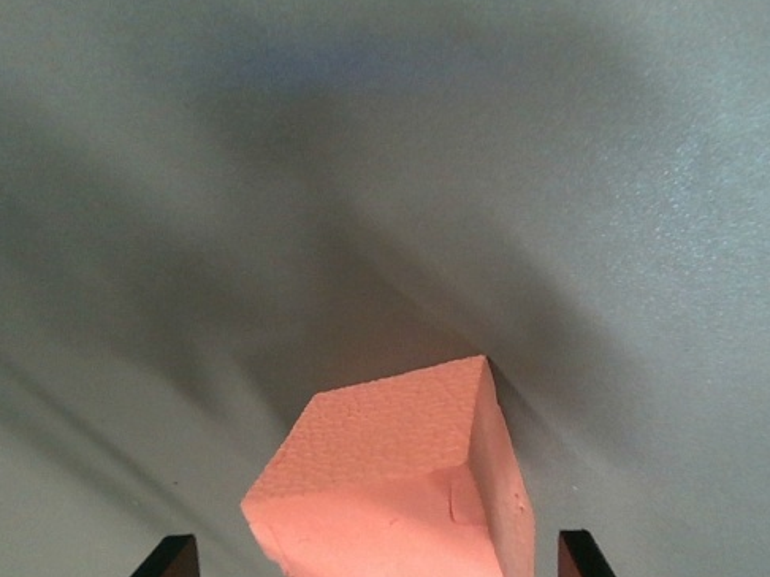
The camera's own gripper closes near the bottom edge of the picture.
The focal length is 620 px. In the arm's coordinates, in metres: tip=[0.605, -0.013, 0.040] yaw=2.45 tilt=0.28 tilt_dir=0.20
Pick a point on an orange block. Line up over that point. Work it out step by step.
Orange block: at (395, 522)
Going straight down, the gripper lands at: (381, 566)
Gap right in the image ≈ 0.006 m
Gap up in the image ≈ 0.024 m
Image right, in the arm's axes = (cos(yaw), sin(yaw)) = (cos(2.45), sin(2.45)) = (-0.770, 0.638)
Image up, in the arm's axes = (-sin(yaw), cos(yaw)) = (-0.638, -0.770)
Move = gap right × image right + gap up × image up = 0.006 × (-0.770, 0.638) + 0.024 × (-0.638, -0.770) = (-0.020, -0.015) m
Goal = tip + move = (0.605, -0.013) + (-0.020, -0.015) = (0.585, -0.028) m
Distance to move = √((-0.020)² + (-0.015)²) = 0.025 m
Lined up already (within 0.02 m)? 0.025 ≥ 0.02, so no
